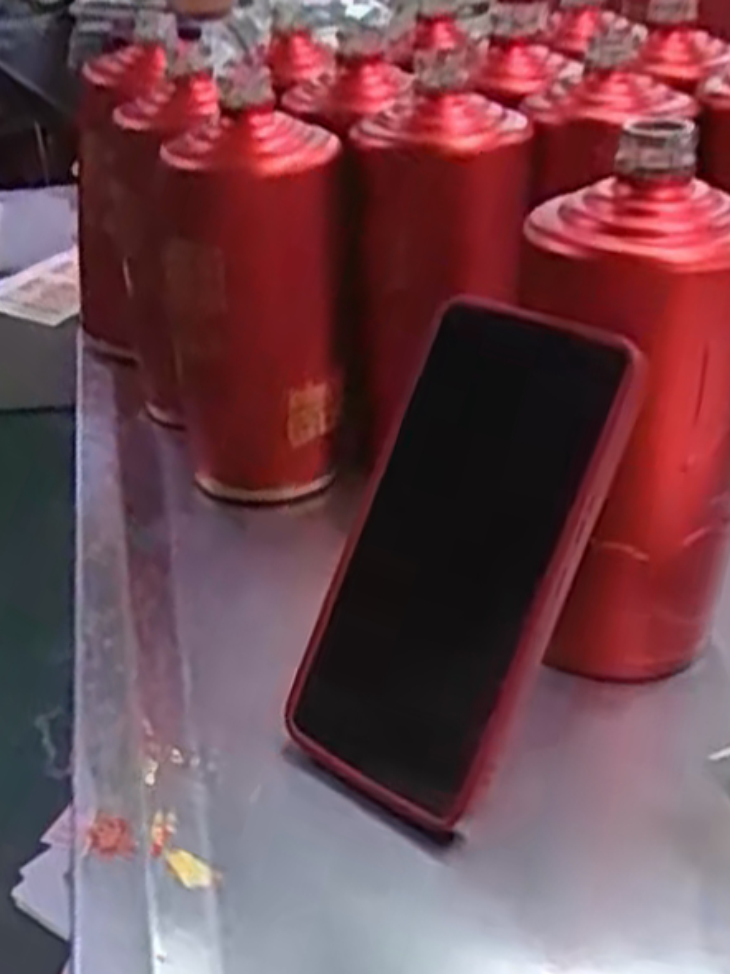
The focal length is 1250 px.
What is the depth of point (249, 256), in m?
0.547
